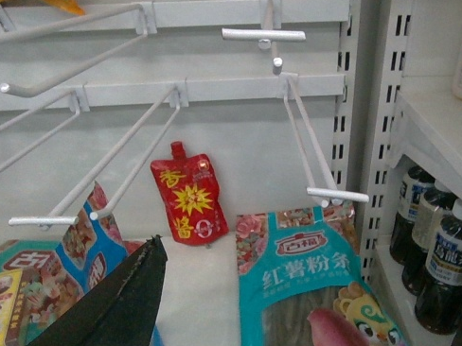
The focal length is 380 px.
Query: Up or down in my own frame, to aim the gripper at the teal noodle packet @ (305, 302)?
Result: Down
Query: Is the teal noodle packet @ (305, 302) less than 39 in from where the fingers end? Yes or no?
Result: Yes
